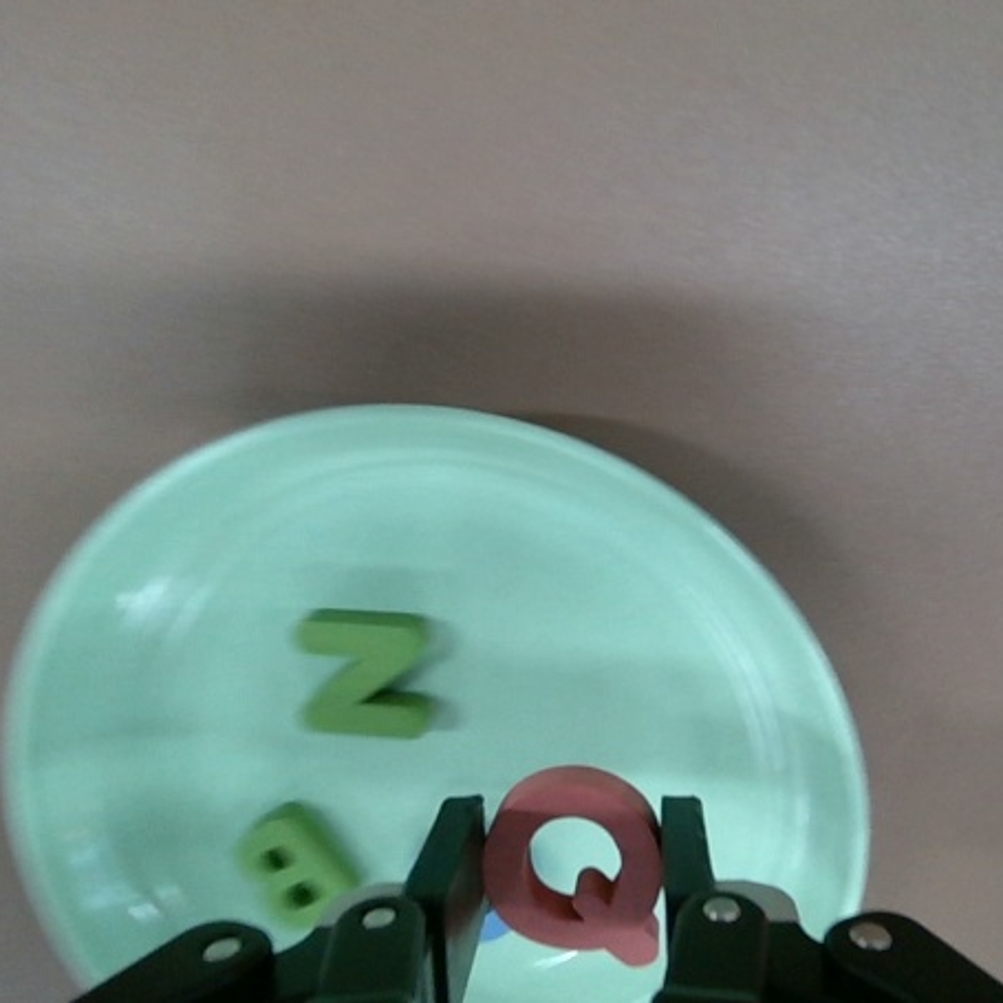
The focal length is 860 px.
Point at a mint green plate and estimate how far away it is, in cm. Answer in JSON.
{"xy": [613, 638], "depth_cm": 20.3}
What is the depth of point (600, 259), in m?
0.187
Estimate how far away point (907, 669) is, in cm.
20.4
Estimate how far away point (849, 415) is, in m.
0.191
